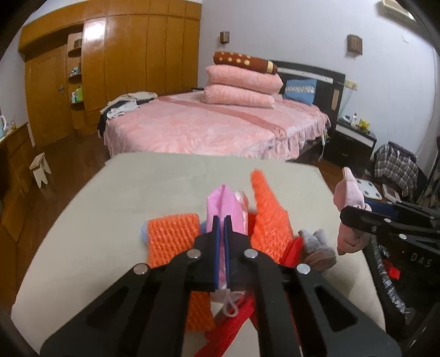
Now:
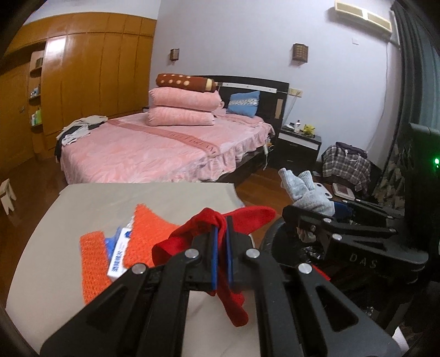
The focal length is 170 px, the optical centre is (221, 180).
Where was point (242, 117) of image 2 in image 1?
[300, 105]
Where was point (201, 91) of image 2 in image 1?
[262, 72]
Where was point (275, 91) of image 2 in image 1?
[331, 81]
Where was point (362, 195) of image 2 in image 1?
[407, 201]
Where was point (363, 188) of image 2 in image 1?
[409, 194]
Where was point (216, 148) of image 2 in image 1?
[283, 131]
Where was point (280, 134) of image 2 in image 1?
[338, 126]
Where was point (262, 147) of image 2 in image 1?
[320, 137]
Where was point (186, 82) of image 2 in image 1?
[246, 62]
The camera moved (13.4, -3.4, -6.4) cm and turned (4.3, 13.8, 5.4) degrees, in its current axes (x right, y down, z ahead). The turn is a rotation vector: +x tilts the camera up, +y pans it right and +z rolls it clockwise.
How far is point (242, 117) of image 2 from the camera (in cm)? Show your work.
In image 1: (300, 105)
Lens distortion: too large to triangulate
Depth by eye ≈ 177.9 cm
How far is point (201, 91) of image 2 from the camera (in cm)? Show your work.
In image 1: (262, 72)
Lens distortion: too large to triangulate
Depth by eye ≈ 129.7 cm
